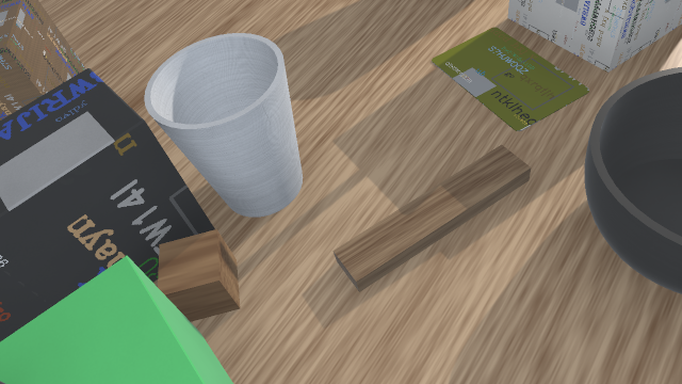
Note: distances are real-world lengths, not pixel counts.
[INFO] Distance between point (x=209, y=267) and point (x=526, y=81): 8.5 inches
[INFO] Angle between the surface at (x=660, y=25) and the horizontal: 90°
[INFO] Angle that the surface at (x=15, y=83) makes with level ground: 90°
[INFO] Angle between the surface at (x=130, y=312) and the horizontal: 0°
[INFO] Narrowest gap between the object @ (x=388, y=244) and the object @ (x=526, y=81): 0.9 inches
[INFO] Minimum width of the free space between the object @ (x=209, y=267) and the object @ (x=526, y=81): 6.7 inches
